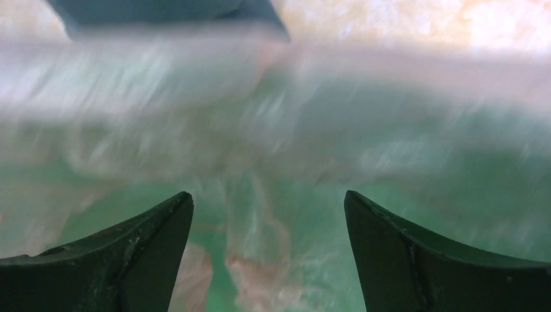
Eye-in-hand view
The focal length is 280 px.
Q1. Give me the depth of the point at <110, 96>. Reply in plain English.
A1. Relative to the camera, the point at <110, 96> sits at a depth of 31.8 centimetres.

Q2. At what distance from the camera does the point at <483, 123> appear? Reply in plain English.
A2. The point at <483, 123> appears at a camera distance of 29.3 centimetres.

Q3. what is distance of the point at <410, 48> to the camera
Reply in plain English.
A3. The point at <410, 48> is at a depth of 29.4 centimetres.

Q4. what depth is the point at <225, 75> at
Reply in plain English.
A4. The camera is separated from the point at <225, 75> by 30.8 centimetres.

Q5. Say how far the point at <482, 25> is from the point at <410, 48>. Reply in plain English.
A5. Measured in 3D, the distance from the point at <482, 25> to the point at <410, 48> is 7.6 centimetres.

Q6. depth of the point at <482, 25>
Reply in plain English.
A6. The distance from the camera to the point at <482, 25> is 28.8 centimetres.

